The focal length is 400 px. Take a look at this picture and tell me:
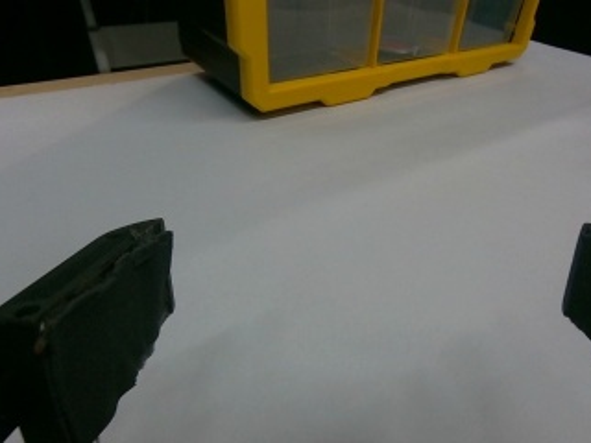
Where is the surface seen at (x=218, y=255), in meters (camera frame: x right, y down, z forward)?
(-0.038, 0.017, 0.208)

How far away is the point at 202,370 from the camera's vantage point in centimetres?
15.8

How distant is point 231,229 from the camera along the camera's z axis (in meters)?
0.225

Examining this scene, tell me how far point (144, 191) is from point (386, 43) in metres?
0.268

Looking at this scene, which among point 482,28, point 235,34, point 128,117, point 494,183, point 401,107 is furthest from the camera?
point 482,28

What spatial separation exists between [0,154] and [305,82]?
22.8cm

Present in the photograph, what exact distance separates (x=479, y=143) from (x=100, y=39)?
62.53 inches

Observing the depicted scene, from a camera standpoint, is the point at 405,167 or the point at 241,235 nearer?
the point at 241,235

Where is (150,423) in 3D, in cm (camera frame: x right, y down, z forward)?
(-4.9, 6.9, 14.1)

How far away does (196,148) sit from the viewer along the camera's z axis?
0.300 meters

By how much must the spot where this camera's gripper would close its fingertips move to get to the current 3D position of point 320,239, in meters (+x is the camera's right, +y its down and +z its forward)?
(-0.006, 0.002, 0.107)

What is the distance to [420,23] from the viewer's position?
38.9 cm

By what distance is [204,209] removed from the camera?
240mm

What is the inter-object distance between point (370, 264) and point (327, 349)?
0.056 metres

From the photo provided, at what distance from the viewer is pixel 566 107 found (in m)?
0.382

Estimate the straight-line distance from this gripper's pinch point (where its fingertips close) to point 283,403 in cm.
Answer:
7.2

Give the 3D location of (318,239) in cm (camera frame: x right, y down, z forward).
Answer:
(1.3, 1.0, 21.9)

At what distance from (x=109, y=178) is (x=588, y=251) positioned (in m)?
0.262

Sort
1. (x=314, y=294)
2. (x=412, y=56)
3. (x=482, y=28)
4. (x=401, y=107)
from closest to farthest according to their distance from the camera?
1. (x=314, y=294)
2. (x=401, y=107)
3. (x=412, y=56)
4. (x=482, y=28)

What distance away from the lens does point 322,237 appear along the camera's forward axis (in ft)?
0.724

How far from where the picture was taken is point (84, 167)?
10.88 inches

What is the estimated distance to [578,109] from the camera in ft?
1.245

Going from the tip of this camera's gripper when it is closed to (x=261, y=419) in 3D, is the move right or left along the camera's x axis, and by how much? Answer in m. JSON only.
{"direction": "left", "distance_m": 0.031}

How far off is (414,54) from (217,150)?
0.800 feet

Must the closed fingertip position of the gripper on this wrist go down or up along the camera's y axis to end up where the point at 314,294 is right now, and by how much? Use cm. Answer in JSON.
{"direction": "down", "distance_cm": 2.7}

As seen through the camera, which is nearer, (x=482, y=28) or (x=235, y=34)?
(x=235, y=34)

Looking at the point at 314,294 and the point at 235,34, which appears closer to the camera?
the point at 314,294
